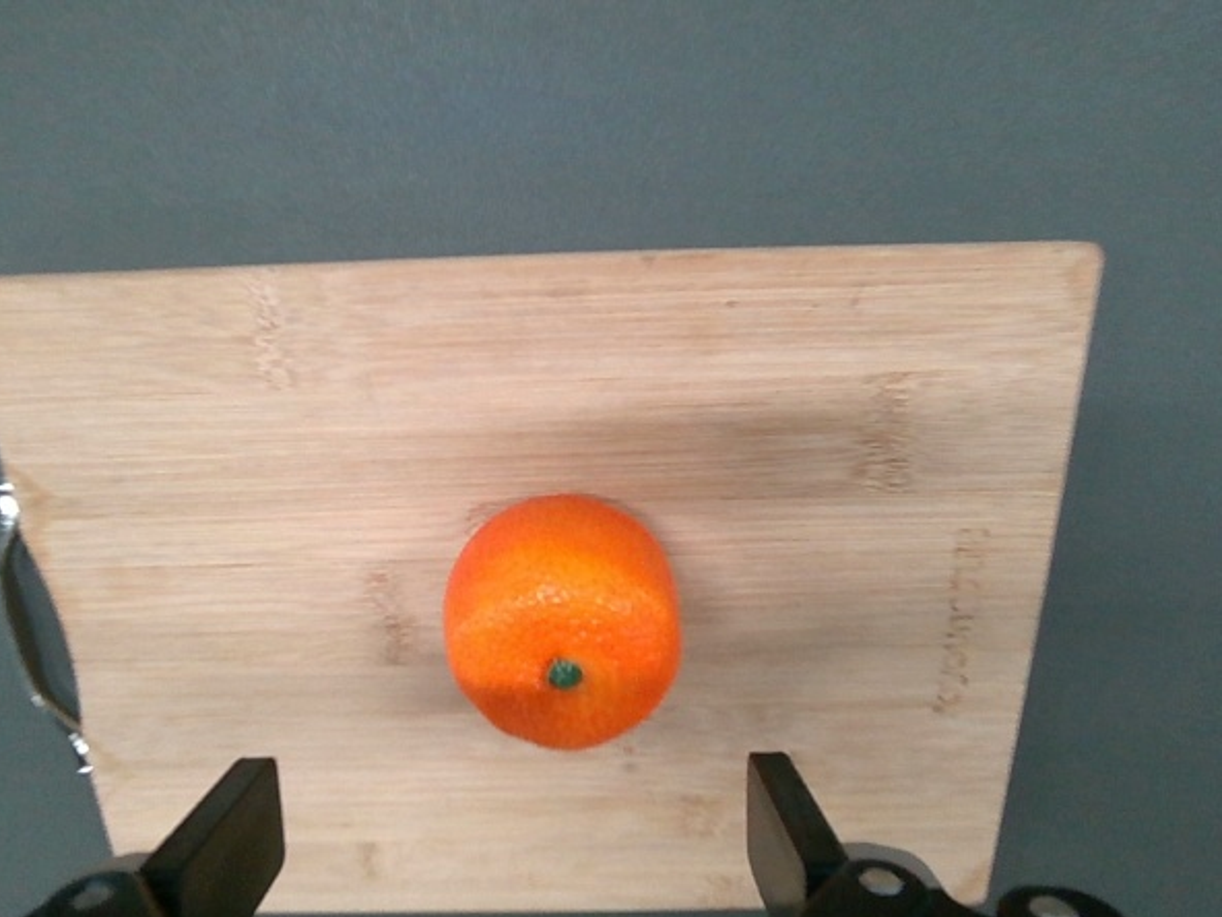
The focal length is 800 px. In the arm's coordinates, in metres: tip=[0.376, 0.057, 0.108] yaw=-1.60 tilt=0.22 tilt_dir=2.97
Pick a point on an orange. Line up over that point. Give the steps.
Orange: pixel (562, 622)
Where the gripper would land: (533, 687)
Offset right in the picture ≈ 0.008 m
Offset up in the picture ≈ 0.018 m
Picture right, in the arm's axes = (cos(yaw), sin(yaw)) = (cos(-1.60), sin(-1.60)) = (-0.029, -1.000)
Picture up, in the arm's axes = (-sin(yaw), cos(yaw)) = (1.000, -0.029)
Move = offset right × picture right + offset up × picture up = 0.008 × (-0.029, -1.000) + 0.018 × (1.000, -0.029) = (0.018, -0.009) m
Goal = tip + move = (0.376, 0.057) + (0.018, -0.009) = (0.394, 0.048) m
Distance to move = √(0.018² + (-0.009)²) = 0.02012 m
Lined up already (within 0.02 m)? 0.02012 ≥ 0.02, so no
